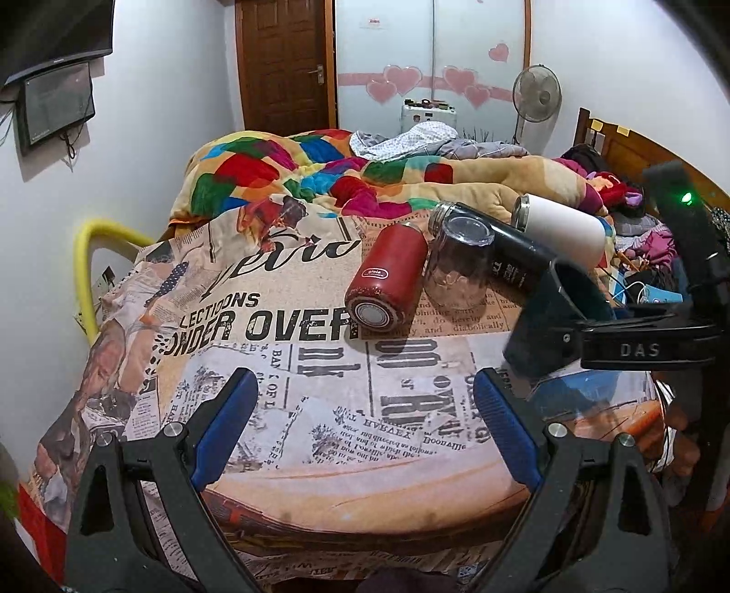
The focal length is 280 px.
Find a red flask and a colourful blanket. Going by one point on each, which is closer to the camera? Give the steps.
Red flask: at (383, 291), depth ≈ 23.3 cm
Colourful blanket: at (239, 169), depth ≈ 62.6 cm
Depths: 23.3 < 62.6
Answer: red flask
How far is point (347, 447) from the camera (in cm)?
19.4
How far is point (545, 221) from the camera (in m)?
0.293
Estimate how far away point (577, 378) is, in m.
0.217
